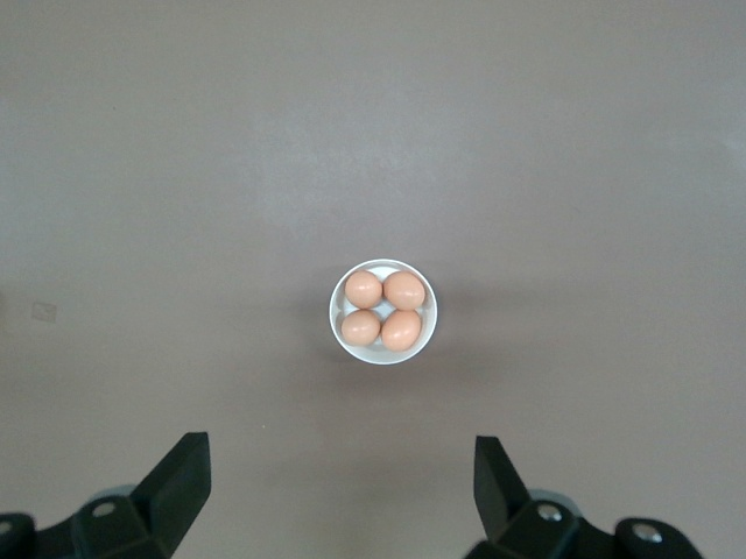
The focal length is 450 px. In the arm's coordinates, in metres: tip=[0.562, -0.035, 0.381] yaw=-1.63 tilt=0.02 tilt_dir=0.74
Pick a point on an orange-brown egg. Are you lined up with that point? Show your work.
Orange-brown egg: at (361, 326)
Where the gripper would land: (367, 303)
Error right in the image ≈ -0.007 m
Error up in the image ≈ -0.025 m
Image right, in the arm's axes = (cos(yaw), sin(yaw)) = (cos(-1.63), sin(-1.63)) = (-0.059, -0.998)
Image up, in the arm's axes = (-sin(yaw), cos(yaw)) = (0.998, -0.059)
Move = error right × image right + error up × image up = -0.007 × (-0.059, -0.998) + (-0.025) × (0.998, -0.059) = (-0.025, 0.008) m
Target = tip + move = (0.562, -0.035) + (-0.025, 0.008) = (0.537, -0.027) m
Distance to move = √((-0.025)² + 0.008²) = 0.026 m
Lined up (within 0.02 m)? 0.026 ≥ 0.02, so no
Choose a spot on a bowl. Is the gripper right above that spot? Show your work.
Bowl: at (374, 354)
Where the gripper would land: (367, 303)
Error right in the image ≈ 0.008 m
Error up in the image ≈ -0.061 m
Image right, in the arm's axes = (cos(yaw), sin(yaw)) = (cos(-1.63), sin(-1.63)) = (-0.059, -0.998)
Image up, in the arm's axes = (-sin(yaw), cos(yaw)) = (0.998, -0.059)
Move = error right × image right + error up × image up = 0.008 × (-0.059, -0.998) + (-0.061) × (0.998, -0.059) = (-0.061, -0.004) m
Target = tip + move = (0.562, -0.035) + (-0.061, -0.004) = (0.501, -0.039) m
Distance to move = √((-0.061)² + (-0.004)²) = 0.061 m
Lined up (within 0.02 m)? 0.061 ≥ 0.02, so no
